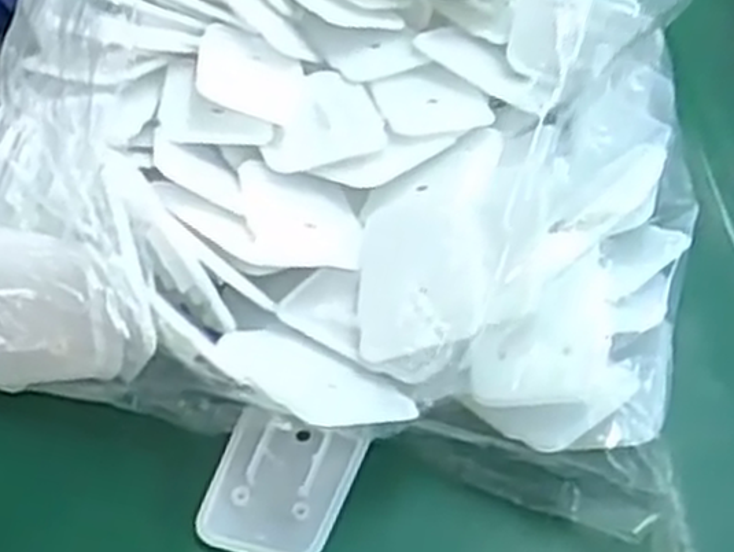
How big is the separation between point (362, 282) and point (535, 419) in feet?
0.262

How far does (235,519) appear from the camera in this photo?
1.124ft

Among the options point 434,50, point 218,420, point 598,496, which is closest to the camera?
point 598,496

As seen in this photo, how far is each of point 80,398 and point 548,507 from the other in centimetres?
16.5

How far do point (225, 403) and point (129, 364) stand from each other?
0.034 meters

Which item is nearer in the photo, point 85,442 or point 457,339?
point 457,339

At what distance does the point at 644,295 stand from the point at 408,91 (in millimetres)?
144

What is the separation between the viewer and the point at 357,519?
1.113 feet

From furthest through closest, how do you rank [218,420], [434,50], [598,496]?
[434,50] > [218,420] > [598,496]

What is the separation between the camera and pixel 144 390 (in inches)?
14.36

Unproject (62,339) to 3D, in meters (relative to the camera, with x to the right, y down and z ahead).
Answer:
(-0.101, 0.021, 0.360)

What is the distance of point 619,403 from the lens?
327mm

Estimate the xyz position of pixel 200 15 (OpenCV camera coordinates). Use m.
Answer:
(-0.071, -0.112, 0.458)

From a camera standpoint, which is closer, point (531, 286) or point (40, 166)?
point (531, 286)

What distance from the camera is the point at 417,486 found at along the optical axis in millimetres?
343

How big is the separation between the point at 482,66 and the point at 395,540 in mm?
205

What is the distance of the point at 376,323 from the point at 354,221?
5.7 cm

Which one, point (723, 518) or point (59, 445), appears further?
point (59, 445)

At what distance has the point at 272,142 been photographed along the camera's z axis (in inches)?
16.58

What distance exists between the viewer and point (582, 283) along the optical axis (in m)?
0.344

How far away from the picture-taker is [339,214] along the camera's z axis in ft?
1.318

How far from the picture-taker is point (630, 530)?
1.028 ft

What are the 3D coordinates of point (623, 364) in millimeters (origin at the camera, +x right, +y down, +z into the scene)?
(80, 28, 333)
